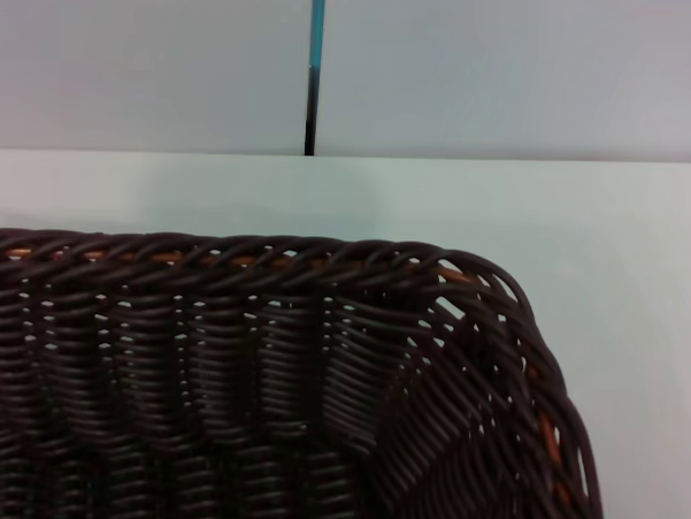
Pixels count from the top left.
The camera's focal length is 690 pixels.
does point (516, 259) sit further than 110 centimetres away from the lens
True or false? false
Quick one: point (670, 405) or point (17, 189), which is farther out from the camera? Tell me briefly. Farther: point (17, 189)
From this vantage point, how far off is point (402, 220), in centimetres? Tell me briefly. Its depth is about 44.9 centimetres.
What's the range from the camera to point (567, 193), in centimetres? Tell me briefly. Somewhere near 46.3 centimetres.
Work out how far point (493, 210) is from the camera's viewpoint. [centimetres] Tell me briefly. Point (493, 210) sits about 45.4 centimetres away.
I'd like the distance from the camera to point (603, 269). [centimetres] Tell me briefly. Approximately 43.2 centimetres.
